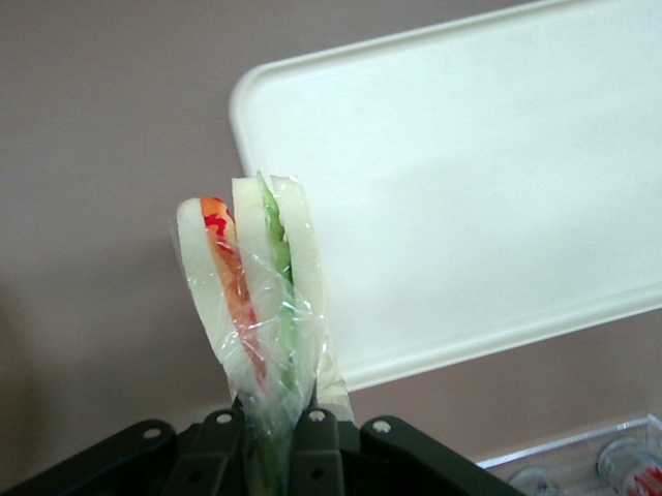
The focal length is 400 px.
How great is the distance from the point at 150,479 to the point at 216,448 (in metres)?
0.019

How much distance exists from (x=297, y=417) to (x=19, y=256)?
29.4 cm

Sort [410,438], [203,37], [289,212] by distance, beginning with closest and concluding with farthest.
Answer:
[410,438], [289,212], [203,37]

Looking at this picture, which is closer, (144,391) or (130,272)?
(130,272)

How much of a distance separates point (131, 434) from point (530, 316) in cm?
32.9

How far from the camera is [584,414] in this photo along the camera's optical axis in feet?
1.236

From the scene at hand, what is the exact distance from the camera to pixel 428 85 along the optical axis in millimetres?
301

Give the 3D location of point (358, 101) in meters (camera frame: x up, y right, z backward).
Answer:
(0.113, 0.018, -0.298)

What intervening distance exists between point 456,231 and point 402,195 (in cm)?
5.4

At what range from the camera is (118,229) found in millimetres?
304

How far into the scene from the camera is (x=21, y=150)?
286 millimetres

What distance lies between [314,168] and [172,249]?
127 millimetres

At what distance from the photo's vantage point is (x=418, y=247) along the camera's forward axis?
12.83 inches

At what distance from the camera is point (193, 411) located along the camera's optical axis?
342 millimetres

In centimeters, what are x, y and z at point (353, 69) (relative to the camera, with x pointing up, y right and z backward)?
(13.5, 1.4, -29.3)

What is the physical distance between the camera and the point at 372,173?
0.310 metres

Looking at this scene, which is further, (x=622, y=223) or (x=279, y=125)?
(x=622, y=223)

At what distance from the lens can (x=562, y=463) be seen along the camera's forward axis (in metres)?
0.385

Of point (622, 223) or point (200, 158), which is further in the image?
point (622, 223)

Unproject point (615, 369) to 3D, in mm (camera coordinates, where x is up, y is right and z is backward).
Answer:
(-107, 261, -369)

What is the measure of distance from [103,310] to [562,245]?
379 millimetres

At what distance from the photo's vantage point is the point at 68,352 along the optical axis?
32.1cm

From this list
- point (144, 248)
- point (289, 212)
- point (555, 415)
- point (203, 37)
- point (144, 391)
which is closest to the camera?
point (289, 212)
